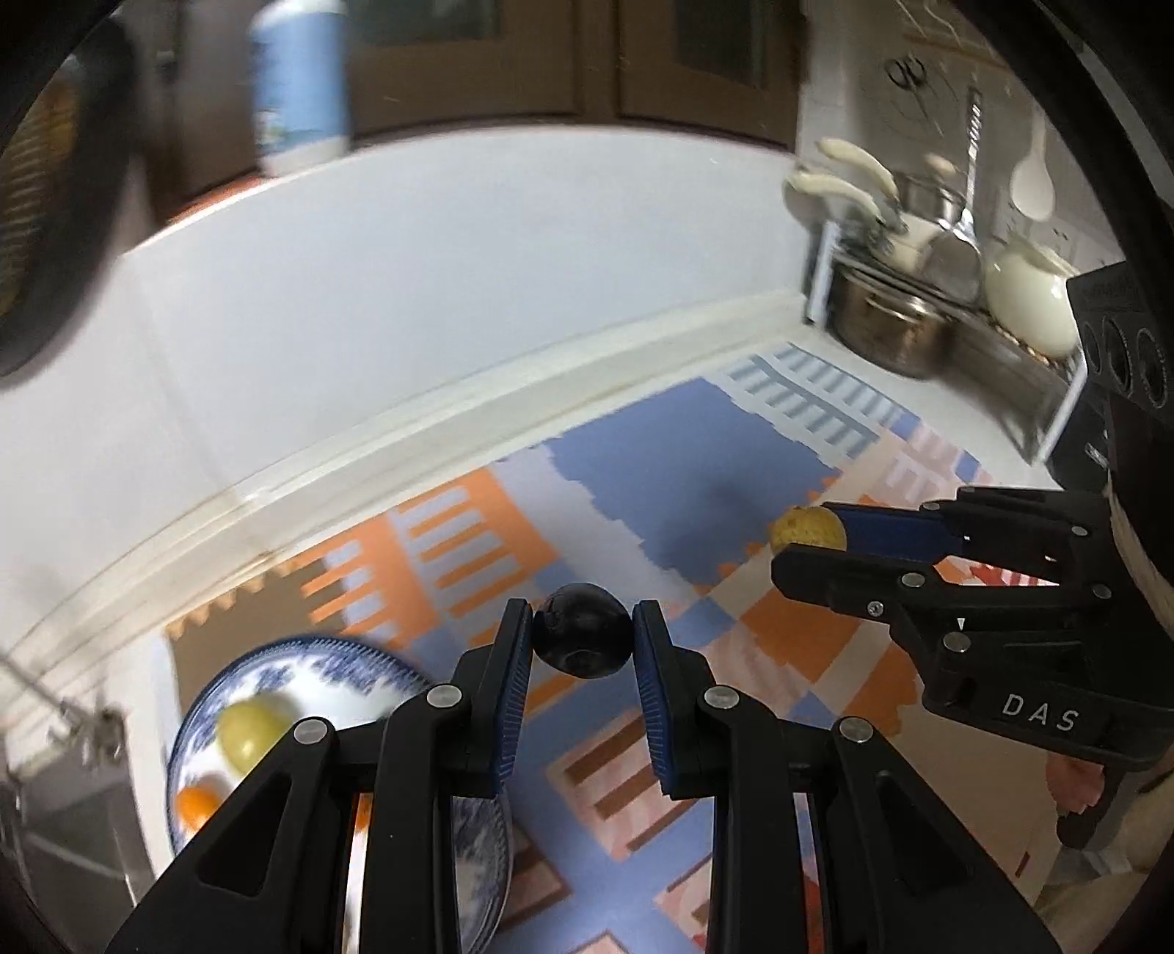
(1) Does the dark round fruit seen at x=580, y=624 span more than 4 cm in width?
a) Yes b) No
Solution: b)
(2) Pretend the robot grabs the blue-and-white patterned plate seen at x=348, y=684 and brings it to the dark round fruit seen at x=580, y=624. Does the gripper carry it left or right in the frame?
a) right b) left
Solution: a)
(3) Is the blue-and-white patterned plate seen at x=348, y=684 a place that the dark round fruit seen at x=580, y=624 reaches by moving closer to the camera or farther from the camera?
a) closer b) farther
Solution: b)
